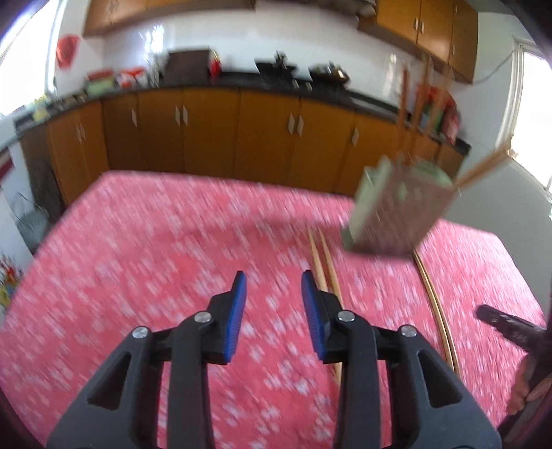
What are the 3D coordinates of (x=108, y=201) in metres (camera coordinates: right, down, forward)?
(-0.284, -0.039, 0.276)

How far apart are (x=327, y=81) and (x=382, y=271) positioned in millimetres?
1434

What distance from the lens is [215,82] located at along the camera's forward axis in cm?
107.8

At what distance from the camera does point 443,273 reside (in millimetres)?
279

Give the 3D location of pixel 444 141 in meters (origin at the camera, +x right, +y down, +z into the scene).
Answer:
(1.330, -0.655, 1.189)

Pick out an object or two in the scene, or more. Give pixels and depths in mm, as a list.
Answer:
- perforated utensil holder (397,211): 235 mm
- red flowered tablecloth (137,259): 212 mm

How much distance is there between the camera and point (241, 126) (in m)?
1.24

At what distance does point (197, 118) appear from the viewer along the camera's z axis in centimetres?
118.4

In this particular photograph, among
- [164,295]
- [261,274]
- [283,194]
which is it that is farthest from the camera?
[283,194]

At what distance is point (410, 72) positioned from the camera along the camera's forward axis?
4.287 ft

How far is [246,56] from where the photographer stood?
52.53 inches

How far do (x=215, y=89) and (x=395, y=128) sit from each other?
3.975 feet

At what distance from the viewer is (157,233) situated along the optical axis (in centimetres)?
24.9

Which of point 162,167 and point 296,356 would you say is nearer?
point 296,356

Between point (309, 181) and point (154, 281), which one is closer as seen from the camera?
point (154, 281)

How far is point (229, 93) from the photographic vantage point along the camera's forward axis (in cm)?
109.4

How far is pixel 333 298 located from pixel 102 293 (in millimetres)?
232

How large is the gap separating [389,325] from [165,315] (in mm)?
240
